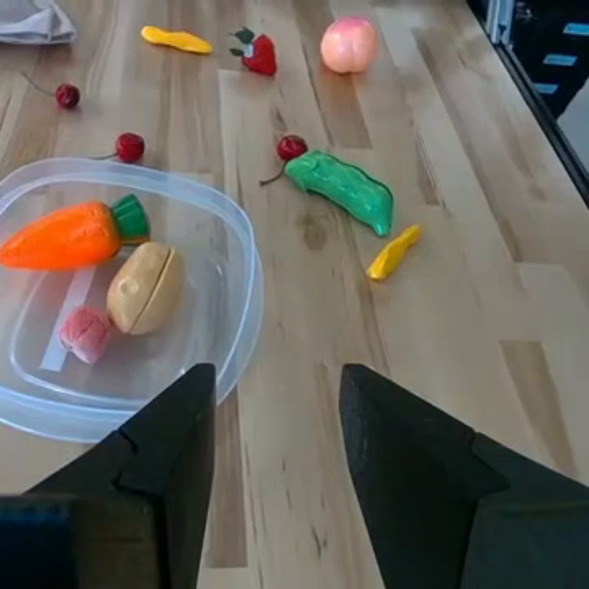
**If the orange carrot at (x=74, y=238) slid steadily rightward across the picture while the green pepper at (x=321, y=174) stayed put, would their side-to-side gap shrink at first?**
Yes.

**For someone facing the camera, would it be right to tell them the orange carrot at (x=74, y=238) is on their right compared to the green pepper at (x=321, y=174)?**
Yes.

